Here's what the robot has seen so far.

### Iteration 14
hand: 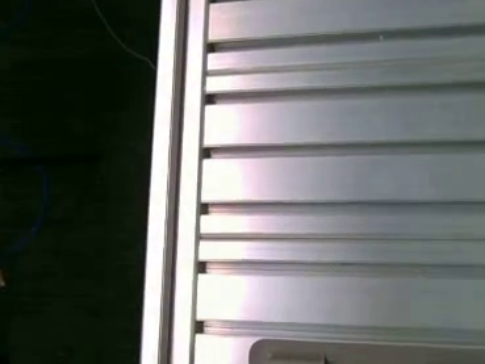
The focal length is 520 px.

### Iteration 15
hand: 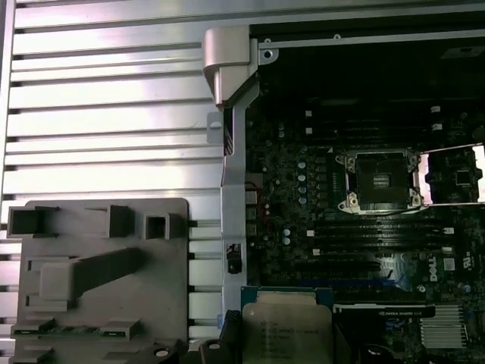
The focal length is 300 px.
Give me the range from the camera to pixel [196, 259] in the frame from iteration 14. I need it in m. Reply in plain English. Pixel [196, 259] in the frame from iteration 14 is at a depth of 0.338 m.
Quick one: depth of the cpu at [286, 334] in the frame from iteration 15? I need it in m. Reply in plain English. The picture puts the cpu at [286, 334] in the frame from iteration 15 at a depth of 0.138 m.
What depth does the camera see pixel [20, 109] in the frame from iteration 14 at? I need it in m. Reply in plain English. The estimated depth of pixel [20, 109] in the frame from iteration 14 from the camera is 1.377 m.
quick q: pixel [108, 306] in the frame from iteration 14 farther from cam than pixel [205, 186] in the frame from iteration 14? yes
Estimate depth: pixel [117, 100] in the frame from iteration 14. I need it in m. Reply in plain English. Looking through the camera, pixel [117, 100] in the frame from iteration 14 is about 1.369 m away.
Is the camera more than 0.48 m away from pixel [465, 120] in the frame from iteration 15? no
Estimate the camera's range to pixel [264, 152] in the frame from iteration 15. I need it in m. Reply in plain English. Pixel [264, 152] in the frame from iteration 15 lies at roughly 0.357 m from the camera.
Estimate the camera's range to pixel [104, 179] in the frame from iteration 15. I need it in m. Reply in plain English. The estimated depth of pixel [104, 179] in the frame from iteration 15 from the camera is 0.388 m.
